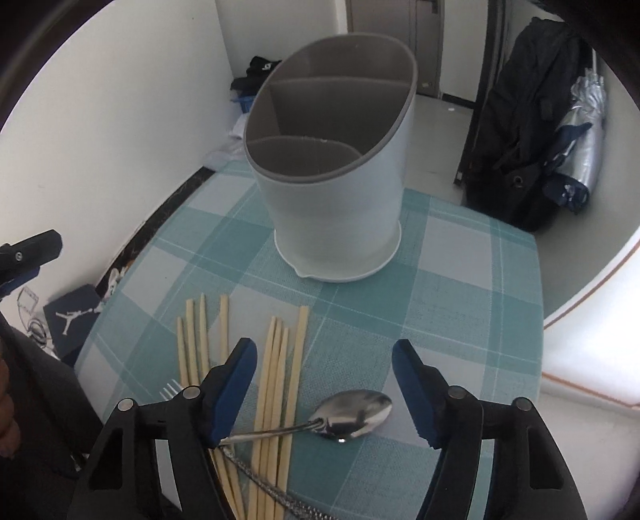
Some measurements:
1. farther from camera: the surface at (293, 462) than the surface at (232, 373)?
yes
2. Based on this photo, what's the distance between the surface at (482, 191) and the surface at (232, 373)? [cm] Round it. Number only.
45
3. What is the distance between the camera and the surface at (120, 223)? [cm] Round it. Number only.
73
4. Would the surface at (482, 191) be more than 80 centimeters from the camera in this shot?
no
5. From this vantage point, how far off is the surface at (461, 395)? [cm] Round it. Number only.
7
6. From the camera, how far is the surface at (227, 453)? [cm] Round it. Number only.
13
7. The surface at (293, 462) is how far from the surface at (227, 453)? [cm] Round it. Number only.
5
